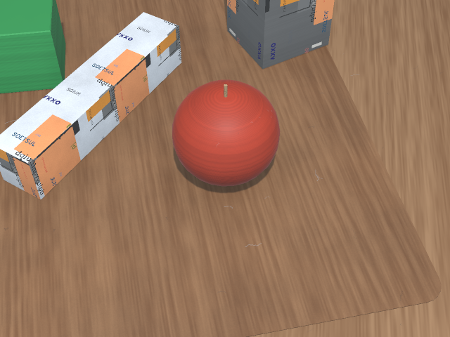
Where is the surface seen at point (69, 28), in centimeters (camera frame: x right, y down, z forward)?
(-15.0, -13.6, 65.6)

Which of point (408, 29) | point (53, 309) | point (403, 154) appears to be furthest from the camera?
point (408, 29)

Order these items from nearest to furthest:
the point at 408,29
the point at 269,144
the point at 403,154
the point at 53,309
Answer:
the point at 53,309
the point at 269,144
the point at 403,154
the point at 408,29

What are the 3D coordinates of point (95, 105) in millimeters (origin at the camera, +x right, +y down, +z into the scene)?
(-100, -49, 527)

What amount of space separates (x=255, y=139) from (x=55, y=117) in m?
0.155

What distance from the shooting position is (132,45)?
570mm

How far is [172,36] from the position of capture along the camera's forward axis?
1.926 feet

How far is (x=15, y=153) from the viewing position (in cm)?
48.8

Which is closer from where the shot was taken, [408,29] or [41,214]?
[41,214]

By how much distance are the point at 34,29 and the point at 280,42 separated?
21.0cm

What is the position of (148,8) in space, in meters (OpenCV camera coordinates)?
(-0.076, -0.161, 0.677)

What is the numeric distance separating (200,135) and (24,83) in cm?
20.2

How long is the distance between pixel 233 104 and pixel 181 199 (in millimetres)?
87

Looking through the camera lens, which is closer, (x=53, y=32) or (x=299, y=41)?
(x=53, y=32)

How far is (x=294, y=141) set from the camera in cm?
55.4

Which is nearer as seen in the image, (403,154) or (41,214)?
(41,214)

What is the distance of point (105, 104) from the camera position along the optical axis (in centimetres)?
53.8

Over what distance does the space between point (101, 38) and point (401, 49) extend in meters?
0.283

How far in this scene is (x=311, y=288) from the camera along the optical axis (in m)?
0.461

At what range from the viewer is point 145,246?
1.593 ft

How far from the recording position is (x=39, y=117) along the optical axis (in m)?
0.513

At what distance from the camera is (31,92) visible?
59.5cm

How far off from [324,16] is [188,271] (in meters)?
0.274
